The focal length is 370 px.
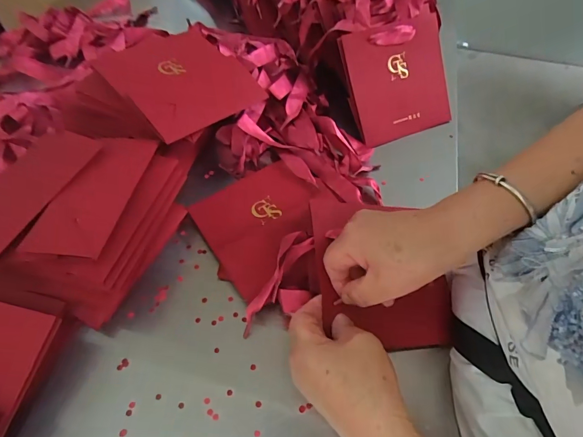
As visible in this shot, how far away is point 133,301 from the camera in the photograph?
0.36m

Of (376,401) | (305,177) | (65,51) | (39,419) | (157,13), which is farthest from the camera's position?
(157,13)

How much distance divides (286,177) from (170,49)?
0.21 m

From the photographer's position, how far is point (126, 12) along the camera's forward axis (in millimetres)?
656

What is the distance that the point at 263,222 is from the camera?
39.3 cm

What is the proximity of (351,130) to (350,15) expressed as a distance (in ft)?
0.49

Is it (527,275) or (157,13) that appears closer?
(527,275)

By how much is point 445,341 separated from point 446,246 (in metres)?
0.12

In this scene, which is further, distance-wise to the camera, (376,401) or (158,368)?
(158,368)

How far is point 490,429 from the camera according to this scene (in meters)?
0.26

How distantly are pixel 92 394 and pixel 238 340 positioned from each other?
0.13m

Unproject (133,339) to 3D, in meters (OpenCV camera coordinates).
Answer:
(-0.146, 0.112, 0.338)

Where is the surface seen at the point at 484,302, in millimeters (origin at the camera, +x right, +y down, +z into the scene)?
(159, 70, 303)

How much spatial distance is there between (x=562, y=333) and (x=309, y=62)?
0.43 m

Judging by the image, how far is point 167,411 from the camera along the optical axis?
12.06 inches

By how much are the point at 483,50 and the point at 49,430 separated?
2.41 meters

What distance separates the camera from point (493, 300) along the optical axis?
0.923ft

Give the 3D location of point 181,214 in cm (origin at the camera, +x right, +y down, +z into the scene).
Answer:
(-11.8, -0.4, 39.4)

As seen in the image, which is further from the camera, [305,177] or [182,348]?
[305,177]

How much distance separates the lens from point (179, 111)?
381 mm

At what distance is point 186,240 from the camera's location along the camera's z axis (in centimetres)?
39.9

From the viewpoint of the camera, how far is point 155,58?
1.384 ft

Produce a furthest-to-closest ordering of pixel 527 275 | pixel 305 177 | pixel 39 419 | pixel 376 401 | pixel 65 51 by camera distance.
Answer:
pixel 65 51 > pixel 305 177 > pixel 39 419 > pixel 527 275 > pixel 376 401
